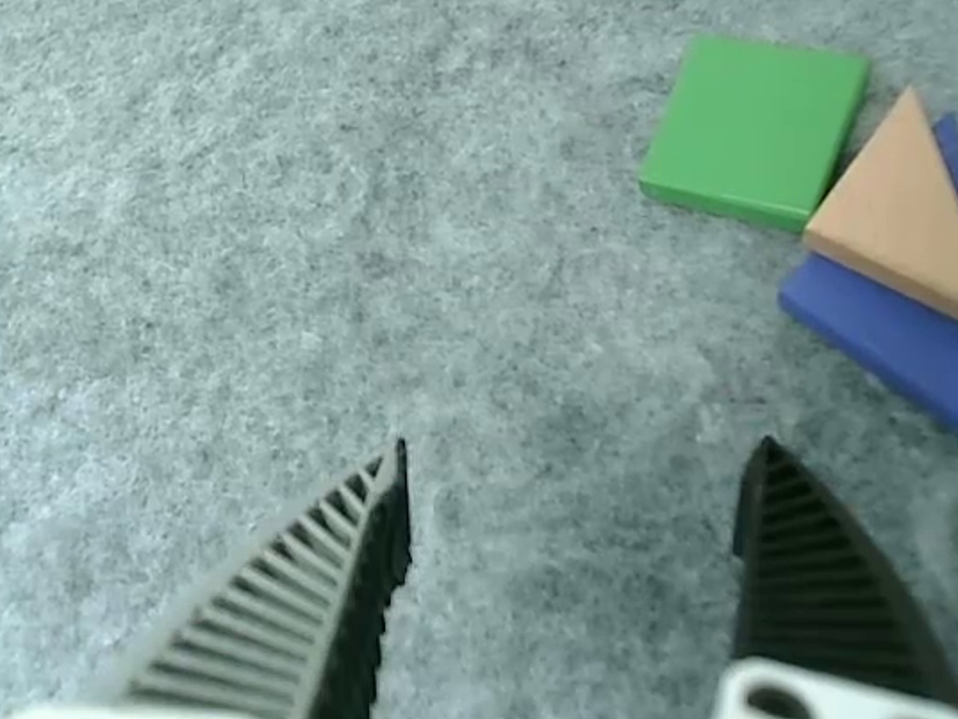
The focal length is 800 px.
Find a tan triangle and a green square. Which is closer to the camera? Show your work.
Tan triangle: at (892, 223), depth: about 14.2 cm
Green square: at (753, 127), depth: about 16.3 cm
Depths: 14.2 < 16.3
Closer: tan triangle
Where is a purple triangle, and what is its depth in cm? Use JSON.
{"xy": [951, 368], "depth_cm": 13.8}
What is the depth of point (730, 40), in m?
0.17
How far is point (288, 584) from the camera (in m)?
0.09
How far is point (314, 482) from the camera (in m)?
0.17
